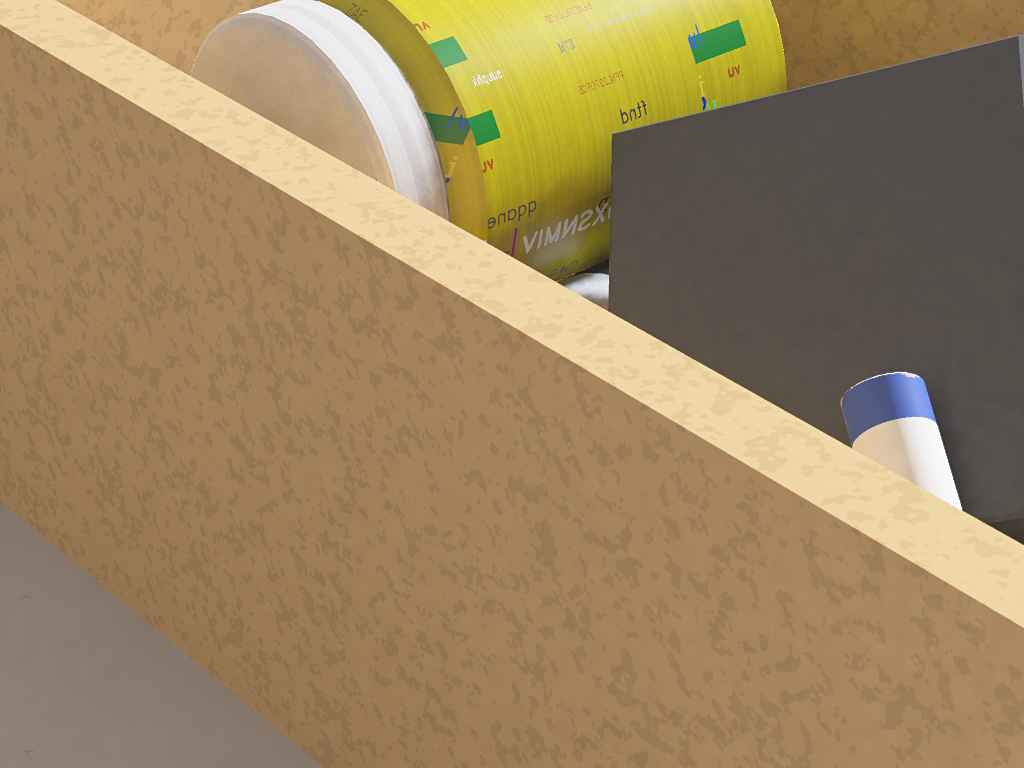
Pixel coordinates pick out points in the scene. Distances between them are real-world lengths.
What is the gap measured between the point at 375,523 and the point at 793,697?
0.314ft

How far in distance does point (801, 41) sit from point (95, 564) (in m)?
0.200

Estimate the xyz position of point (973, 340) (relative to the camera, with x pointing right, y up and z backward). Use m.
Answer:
(0.078, 0.007, -0.403)

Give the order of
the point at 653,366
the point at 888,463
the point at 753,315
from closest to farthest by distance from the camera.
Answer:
the point at 653,366, the point at 888,463, the point at 753,315

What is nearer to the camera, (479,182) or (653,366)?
(653,366)

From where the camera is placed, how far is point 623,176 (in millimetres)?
453

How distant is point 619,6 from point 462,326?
0.124m

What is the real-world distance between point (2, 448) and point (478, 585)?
0.532 ft

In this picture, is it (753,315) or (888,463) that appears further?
(753,315)

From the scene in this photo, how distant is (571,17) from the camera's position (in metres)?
0.461

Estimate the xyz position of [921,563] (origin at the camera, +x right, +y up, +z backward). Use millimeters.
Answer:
(53, -23, -308)

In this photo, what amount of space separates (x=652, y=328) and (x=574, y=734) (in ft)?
0.280

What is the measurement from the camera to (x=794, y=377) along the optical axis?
16.39 inches

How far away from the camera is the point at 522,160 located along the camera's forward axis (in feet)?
1.475

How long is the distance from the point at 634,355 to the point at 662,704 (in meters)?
0.054

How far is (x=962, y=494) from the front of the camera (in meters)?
0.392

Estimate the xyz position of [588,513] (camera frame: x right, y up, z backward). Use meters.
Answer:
(0.011, -0.019, -0.358)

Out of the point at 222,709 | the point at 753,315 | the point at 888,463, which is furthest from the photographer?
the point at 222,709

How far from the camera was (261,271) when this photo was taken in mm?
405

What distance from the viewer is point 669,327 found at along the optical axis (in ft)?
1.420

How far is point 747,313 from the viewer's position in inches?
16.80

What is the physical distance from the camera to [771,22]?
19.22 inches
